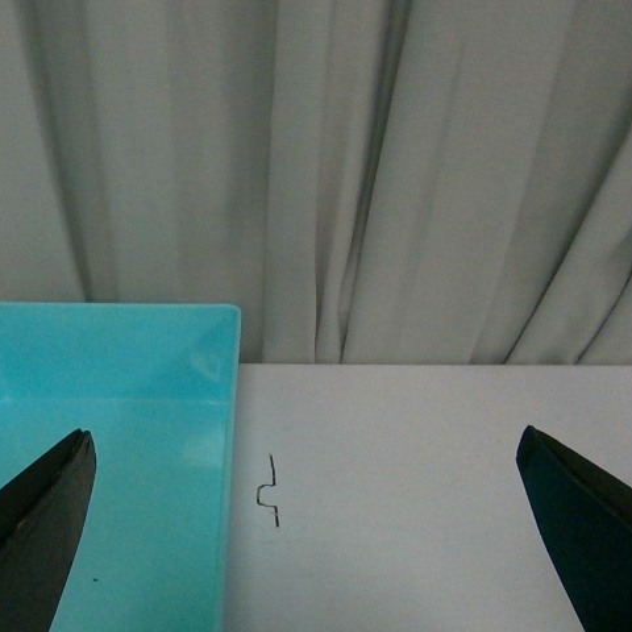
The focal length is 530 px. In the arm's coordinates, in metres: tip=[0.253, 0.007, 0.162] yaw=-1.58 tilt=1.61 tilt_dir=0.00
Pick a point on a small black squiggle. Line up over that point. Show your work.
Small black squiggle: pixel (274, 482)
Going straight down, the gripper lands: below the picture
Gap right in the picture ≈ 0.015 m
Gap up in the picture ≈ 0.238 m
Picture right, in the arm's axes = (cos(yaw), sin(yaw)) = (cos(-1.58), sin(-1.58)) = (-0.009, -1.000)
Picture up, in the arm's axes = (-sin(yaw), cos(yaw)) = (1.000, -0.009)
Move = gap right × picture right + gap up × picture up = 0.015 × (-0.009, -1.000) + 0.238 × (1.000, -0.009) = (0.238, -0.017) m
Target = tip + move = (0.253, 0.007) + (0.238, -0.017) = (0.491, -0.010) m
Length of the move = √(0.238² + (-0.017)²) = 0.239 m
Lined up to begin with (within 0.02 m)? 0.239 ≥ 0.02, so no
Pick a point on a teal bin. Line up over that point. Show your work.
Teal bin: pixel (95, 312)
Going straight down, the gripper lands: below the picture
Gap right in the picture ≈ -0.140 m
Gap up in the picture ≈ 0.325 m
Picture right, in the arm's axes = (cos(yaw), sin(yaw)) = (cos(-1.58), sin(-1.58)) = (-0.009, -1.000)
Picture up, in the arm's axes = (-sin(yaw), cos(yaw)) = (1.000, -0.009)
Move = gap right × picture right + gap up × picture up = -0.140 × (-0.009, -1.000) + 0.325 × (1.000, -0.009) = (0.326, 0.137) m
Target = tip + move = (0.253, 0.007) + (0.326, 0.137) = (0.579, 0.144) m
Length of the move = √(0.326² + 0.137²) = 0.354 m
Lined up to begin with (within 0.02 m)? 0.354 ≥ 0.02, so no
